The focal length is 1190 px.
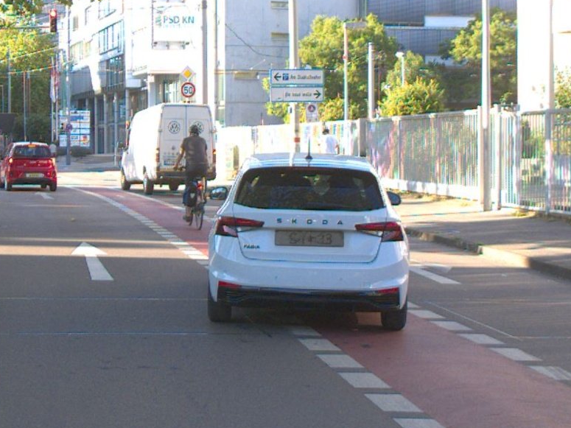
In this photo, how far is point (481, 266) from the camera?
52.8 feet

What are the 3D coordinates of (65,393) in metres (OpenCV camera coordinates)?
(-1.34, 1.05, 7.22)

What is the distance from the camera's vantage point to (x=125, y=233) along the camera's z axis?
64.5 feet

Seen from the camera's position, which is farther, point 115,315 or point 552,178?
point 552,178

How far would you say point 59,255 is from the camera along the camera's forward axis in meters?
15.8

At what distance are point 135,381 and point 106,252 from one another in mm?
8848

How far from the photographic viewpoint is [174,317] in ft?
34.3

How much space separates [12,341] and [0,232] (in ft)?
35.0

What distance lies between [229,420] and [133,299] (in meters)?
5.03

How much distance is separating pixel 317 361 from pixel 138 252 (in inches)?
321

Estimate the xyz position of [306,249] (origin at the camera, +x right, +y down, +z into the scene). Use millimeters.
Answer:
(166, 266, 9684)

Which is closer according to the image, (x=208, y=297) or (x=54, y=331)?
(x=54, y=331)

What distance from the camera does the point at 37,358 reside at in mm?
8372

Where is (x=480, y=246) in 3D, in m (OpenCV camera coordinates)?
(2.89, 0.45, 18.39)

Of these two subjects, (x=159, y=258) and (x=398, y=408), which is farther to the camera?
(x=159, y=258)

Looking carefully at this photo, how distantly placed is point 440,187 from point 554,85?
2262 centimetres

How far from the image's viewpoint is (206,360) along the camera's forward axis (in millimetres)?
8571

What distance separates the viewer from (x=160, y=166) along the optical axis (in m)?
34.7

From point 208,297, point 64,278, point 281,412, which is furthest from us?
point 64,278

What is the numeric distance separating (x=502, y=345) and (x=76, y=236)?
10301 mm

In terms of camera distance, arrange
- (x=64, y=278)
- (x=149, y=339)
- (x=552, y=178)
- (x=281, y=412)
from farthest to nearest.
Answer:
(x=552, y=178), (x=64, y=278), (x=149, y=339), (x=281, y=412)

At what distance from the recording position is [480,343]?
9.90 m

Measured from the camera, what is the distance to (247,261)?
966 cm
